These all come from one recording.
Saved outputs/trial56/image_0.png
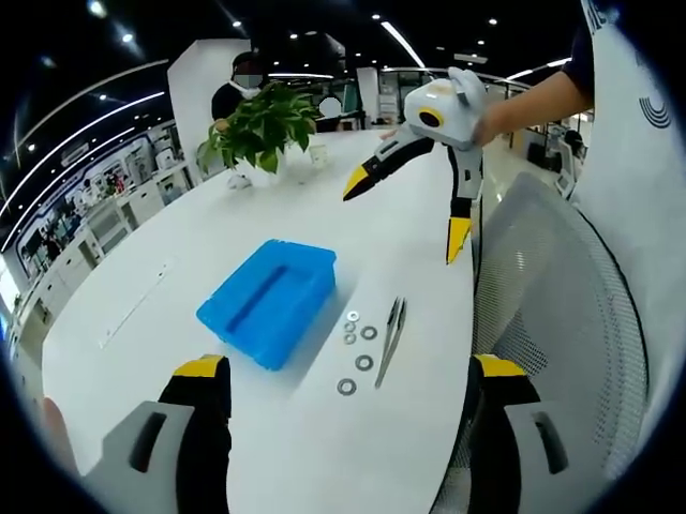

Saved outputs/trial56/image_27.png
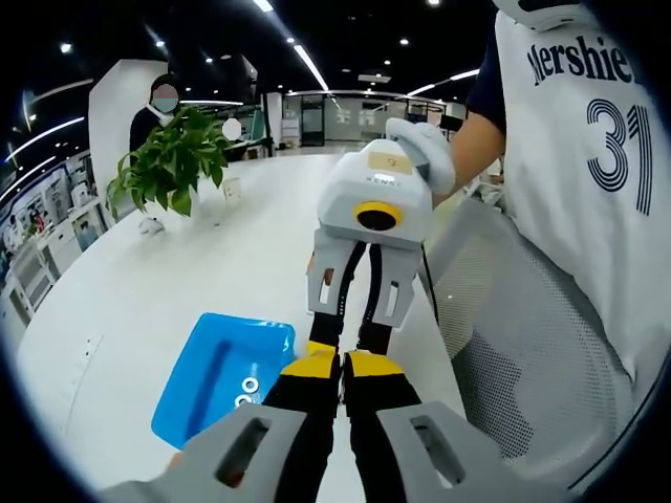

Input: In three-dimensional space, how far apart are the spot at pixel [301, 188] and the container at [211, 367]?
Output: ~711 mm.
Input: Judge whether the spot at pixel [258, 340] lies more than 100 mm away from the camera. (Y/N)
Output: Y.
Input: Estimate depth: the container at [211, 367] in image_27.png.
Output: ~213 mm.
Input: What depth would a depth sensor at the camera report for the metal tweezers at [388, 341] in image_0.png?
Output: ~242 mm.
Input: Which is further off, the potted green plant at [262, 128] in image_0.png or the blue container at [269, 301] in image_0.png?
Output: The potted green plant.
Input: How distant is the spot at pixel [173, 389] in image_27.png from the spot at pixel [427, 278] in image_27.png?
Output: ~403 mm.
